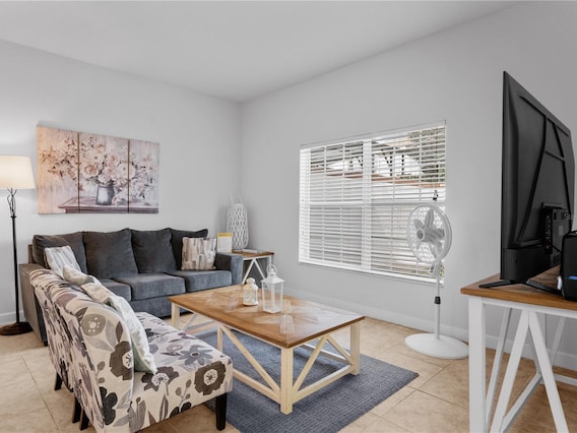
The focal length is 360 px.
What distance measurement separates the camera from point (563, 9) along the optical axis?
8.93ft

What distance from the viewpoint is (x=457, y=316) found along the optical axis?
3235 mm

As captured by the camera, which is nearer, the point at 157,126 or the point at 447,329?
the point at 447,329

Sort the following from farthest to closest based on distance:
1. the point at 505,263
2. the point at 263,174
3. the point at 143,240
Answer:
1. the point at 263,174
2. the point at 143,240
3. the point at 505,263

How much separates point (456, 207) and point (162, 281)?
291 centimetres

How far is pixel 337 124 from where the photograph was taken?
4196 millimetres

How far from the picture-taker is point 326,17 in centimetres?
308

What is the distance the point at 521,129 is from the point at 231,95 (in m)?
4.37

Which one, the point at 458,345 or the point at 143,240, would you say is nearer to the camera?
the point at 458,345

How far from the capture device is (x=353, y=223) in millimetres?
4117

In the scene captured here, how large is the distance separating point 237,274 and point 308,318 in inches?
80.2

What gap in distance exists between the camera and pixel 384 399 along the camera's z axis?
2191mm

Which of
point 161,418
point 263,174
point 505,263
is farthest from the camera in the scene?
point 263,174

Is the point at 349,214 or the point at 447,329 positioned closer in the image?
the point at 447,329

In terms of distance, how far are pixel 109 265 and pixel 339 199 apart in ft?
8.72

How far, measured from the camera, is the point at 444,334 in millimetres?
3320

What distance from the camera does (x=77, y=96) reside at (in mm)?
3875

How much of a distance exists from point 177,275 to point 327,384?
2.19m

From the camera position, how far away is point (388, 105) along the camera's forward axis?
3.72 m

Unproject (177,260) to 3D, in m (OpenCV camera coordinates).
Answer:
(-1.37, 0.54, 4.33)

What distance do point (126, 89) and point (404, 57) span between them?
3183 millimetres

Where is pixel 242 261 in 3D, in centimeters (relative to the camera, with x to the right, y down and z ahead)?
(-56, 55, 431)

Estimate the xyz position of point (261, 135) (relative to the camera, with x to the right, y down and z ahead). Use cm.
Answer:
(-39, -116, 514)
